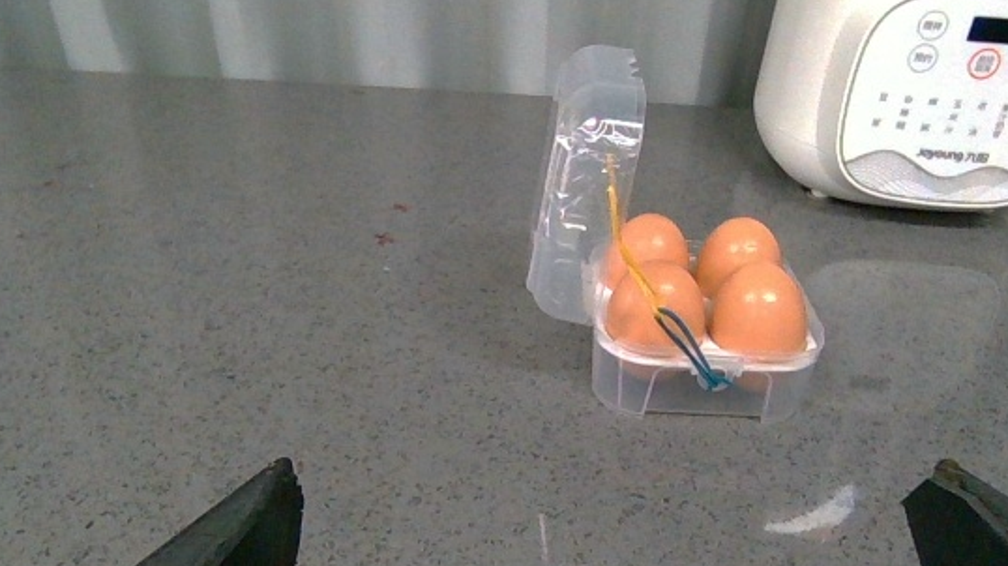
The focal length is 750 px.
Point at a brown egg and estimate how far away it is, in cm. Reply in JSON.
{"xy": [757, 319], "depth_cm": 31.2}
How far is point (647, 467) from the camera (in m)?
0.30
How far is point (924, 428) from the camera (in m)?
0.33
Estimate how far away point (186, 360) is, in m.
0.35
